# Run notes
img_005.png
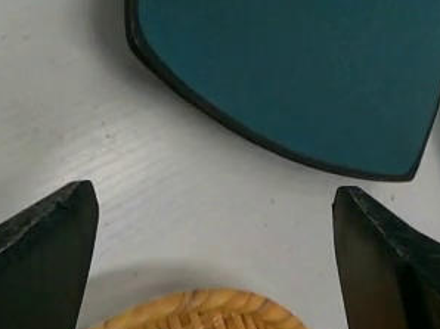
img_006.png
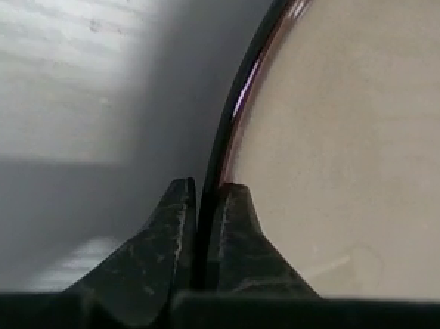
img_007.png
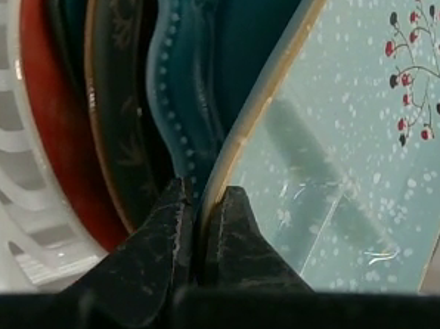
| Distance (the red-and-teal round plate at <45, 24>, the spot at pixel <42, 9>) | 0.5 centimetres |
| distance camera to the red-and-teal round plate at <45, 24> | 18.9 centimetres |
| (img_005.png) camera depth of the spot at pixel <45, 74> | 19.2 centimetres |
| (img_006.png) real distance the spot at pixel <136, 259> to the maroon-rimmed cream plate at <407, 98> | 12.9 centimetres |
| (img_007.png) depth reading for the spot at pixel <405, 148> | 22.6 centimetres |
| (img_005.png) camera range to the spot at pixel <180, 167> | 22.8 centimetres |
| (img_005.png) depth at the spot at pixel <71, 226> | 13.1 centimetres |
